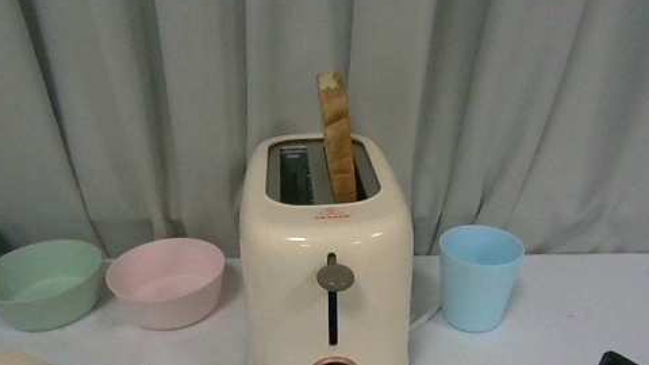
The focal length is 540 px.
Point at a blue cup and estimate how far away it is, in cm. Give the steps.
Position in the image: (473, 298)
Edges: (482, 226), (482, 331)
Apparent size = 331 − 226 = 105 px
Physical size ≈ 10.1 cm
Depth = focal length × physical size / apparent size = 540 × 10.1 / 105 = 51.9 cm
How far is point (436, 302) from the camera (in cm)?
54.6
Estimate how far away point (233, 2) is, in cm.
46.4
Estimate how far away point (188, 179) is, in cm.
55.4
